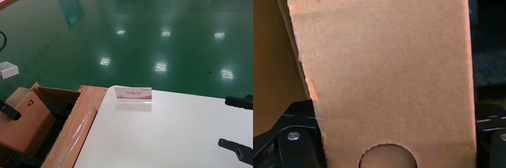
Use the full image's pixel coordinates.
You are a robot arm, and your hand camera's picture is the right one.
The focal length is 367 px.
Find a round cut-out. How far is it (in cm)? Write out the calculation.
Pixel: (388, 166)
Edge pixels: (358, 167), (417, 167)
Size in the image = 417 - 358 = 59 px
Real size ≈ 2.2 cm
Distance = focal length · real size / size in the image = 367 · 2.2 / 59 = 13.7 cm
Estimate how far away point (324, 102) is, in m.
0.126
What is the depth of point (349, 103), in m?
0.126
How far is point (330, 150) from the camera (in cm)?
13.3
